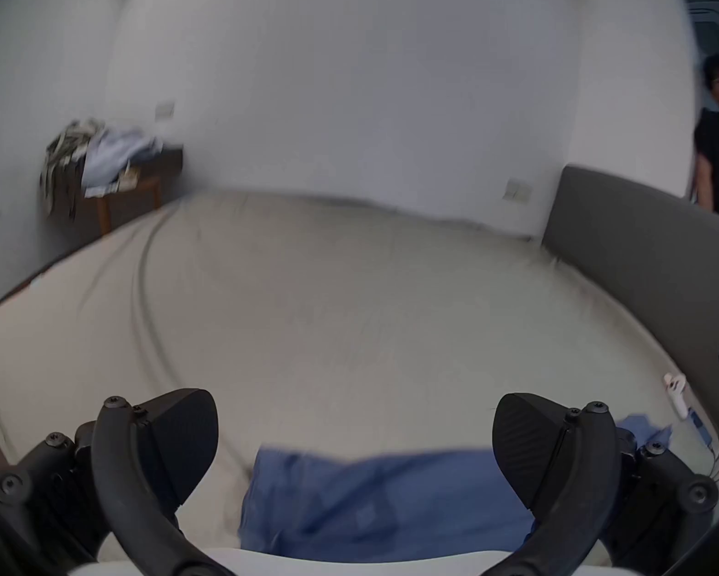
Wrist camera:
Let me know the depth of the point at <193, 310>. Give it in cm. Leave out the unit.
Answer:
44.0
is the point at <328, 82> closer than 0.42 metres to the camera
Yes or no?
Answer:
no
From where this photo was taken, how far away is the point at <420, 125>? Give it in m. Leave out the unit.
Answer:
1.110
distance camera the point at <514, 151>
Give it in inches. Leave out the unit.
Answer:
44.0
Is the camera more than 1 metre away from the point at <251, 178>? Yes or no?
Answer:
yes
